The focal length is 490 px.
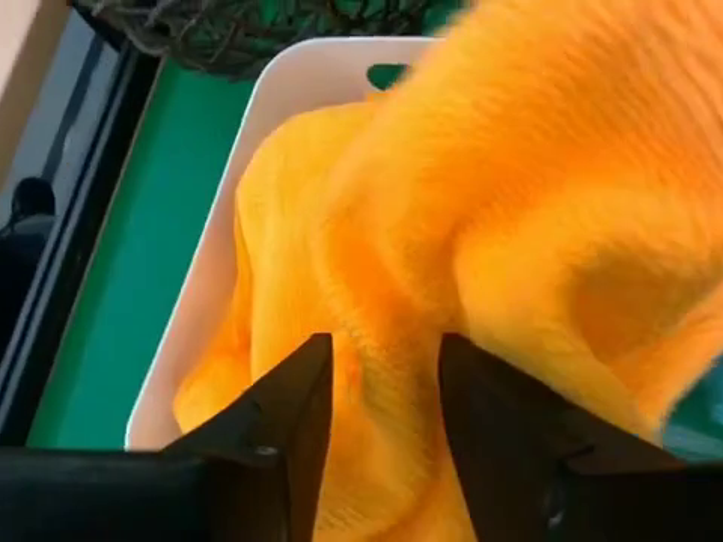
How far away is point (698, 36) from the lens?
81mm

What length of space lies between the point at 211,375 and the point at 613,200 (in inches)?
5.55

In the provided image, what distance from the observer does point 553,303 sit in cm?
8.7

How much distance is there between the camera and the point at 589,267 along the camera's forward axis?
0.285 feet

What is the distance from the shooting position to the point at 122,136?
0.33 m

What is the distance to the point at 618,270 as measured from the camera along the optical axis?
0.09 m

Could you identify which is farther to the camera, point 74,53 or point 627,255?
point 74,53

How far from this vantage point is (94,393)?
11.07 inches

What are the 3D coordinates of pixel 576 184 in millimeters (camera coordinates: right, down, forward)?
(39, -16, 92)

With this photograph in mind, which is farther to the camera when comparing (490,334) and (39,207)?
(39,207)

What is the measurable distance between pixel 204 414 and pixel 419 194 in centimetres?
11.4

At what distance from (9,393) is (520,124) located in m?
0.32

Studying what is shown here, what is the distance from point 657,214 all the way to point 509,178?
2.5cm

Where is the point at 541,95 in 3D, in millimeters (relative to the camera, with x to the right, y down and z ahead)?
(32, -31, 90)

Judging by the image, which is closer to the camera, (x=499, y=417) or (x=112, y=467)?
(x=112, y=467)

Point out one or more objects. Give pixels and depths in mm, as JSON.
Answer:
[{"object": "white plastic tub", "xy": [219, 241], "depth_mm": 194}, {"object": "orange microfiber towel", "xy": [552, 226], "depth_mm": 91}]

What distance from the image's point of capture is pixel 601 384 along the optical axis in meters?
0.08

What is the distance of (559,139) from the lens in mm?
92
